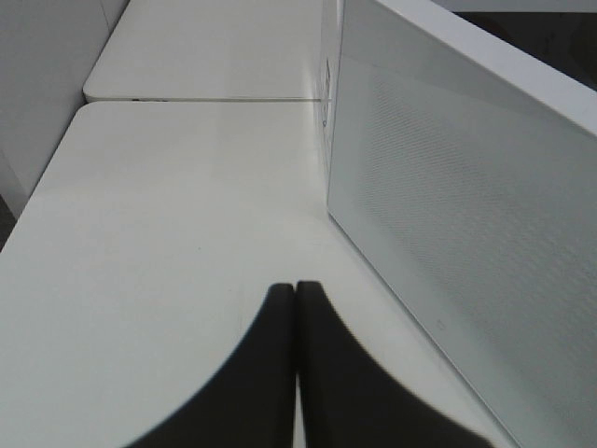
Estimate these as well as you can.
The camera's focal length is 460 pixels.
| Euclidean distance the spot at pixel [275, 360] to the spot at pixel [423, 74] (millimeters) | 263 |
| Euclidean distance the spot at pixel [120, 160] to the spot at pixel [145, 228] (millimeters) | 127 |
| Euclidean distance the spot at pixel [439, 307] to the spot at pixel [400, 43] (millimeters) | 211 |
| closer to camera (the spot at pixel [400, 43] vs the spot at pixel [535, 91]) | spot at pixel [535, 91] |
